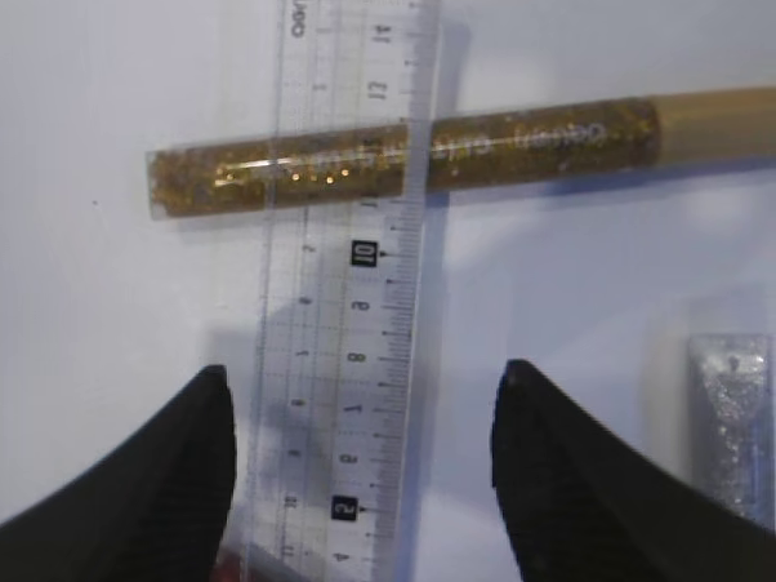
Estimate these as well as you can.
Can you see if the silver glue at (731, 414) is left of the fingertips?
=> no
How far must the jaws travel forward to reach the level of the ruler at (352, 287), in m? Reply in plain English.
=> To be level with the ruler at (352, 287), the gripper must still advance 0.01m.
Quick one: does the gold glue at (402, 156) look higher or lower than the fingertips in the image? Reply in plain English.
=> The gold glue at (402, 156) is higher in the image.
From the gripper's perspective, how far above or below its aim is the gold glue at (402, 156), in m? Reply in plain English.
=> Aligning the fingers with the gold glue at (402, 156), as seen in the wrist camera, takes a vertical move of 0.04m up.
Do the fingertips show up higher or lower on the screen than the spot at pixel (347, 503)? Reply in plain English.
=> In the image, the fingertips appear higher than the spot at pixel (347, 503).
